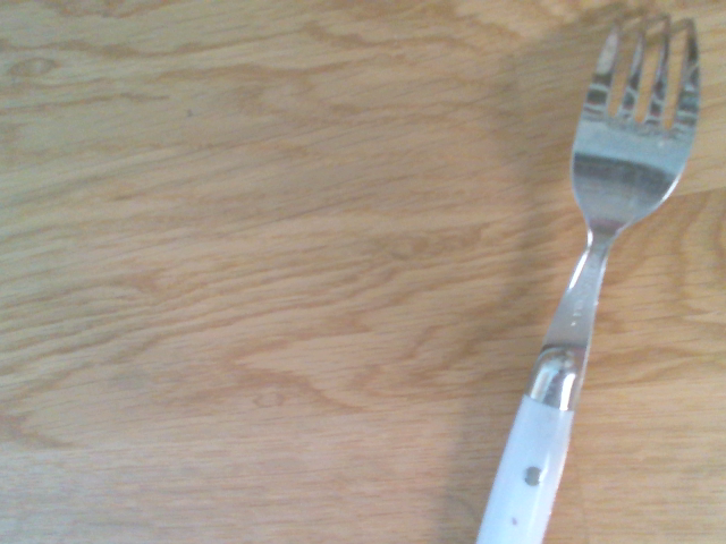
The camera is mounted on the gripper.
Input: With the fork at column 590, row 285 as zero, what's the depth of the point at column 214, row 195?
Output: Just about 1.2 inches.
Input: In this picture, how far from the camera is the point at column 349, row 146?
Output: Looks like 8.0 inches.
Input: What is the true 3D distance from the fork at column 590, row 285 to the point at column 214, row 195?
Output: That's roughly 4.4 inches.
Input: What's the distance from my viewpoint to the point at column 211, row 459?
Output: It's roughly 8.2 inches from the lens.
